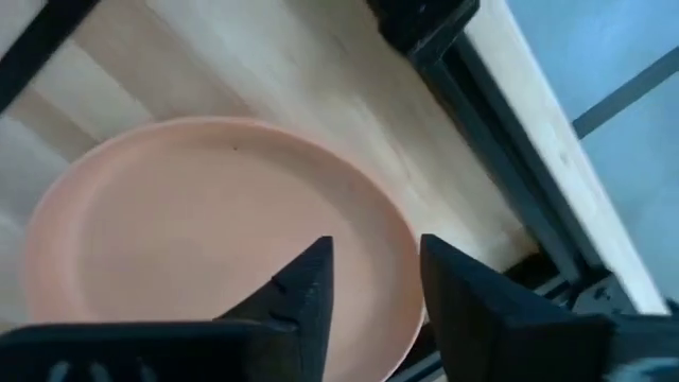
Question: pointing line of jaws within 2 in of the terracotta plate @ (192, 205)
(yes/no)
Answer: no

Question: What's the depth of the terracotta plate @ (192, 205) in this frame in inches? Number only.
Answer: 6.4

